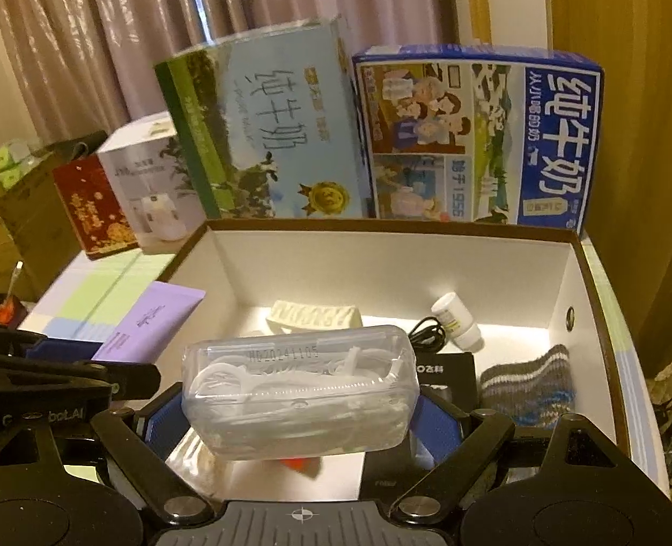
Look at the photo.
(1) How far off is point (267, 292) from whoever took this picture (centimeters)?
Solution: That's 42.4 cm.
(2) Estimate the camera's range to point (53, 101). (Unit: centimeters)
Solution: 140.8 cm from the camera.
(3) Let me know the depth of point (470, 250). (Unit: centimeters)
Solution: Estimated at 32.5 cm.
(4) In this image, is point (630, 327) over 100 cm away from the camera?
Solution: no
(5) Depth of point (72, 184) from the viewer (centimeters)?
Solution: That's 49.9 cm.
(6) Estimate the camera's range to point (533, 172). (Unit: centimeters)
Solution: Maybe 42.1 cm.
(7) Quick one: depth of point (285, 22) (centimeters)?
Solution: About 113.5 cm.
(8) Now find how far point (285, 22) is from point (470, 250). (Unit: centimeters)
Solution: About 117.7 cm, straight-line.
